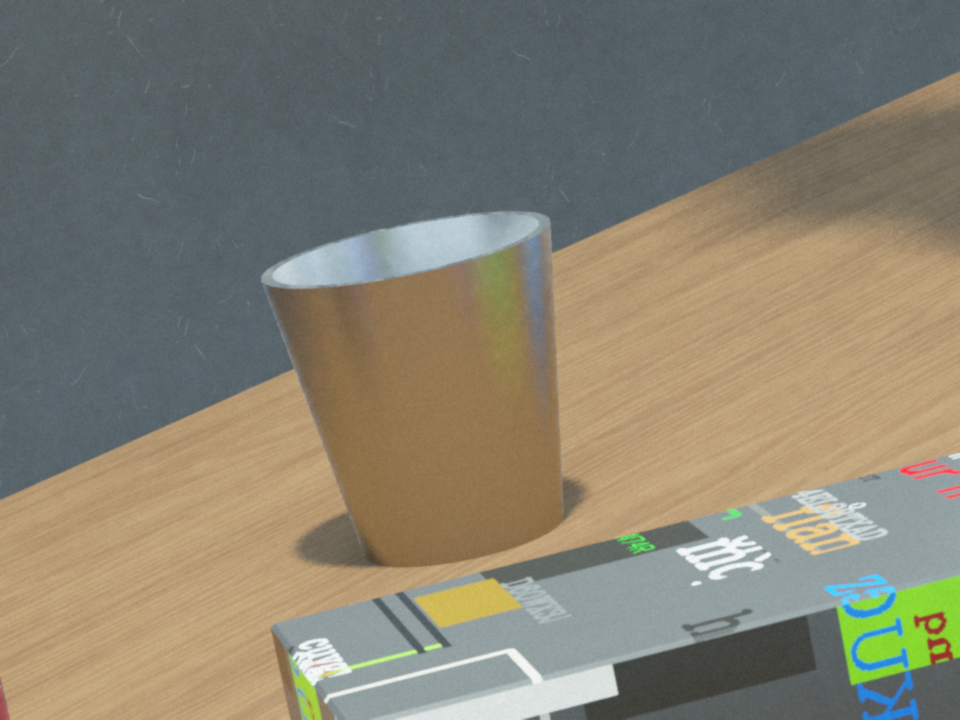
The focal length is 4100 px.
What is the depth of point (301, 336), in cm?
101.7
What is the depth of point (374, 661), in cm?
67.8
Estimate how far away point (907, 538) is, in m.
0.687
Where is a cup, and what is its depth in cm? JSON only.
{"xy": [432, 381], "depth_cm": 100.7}
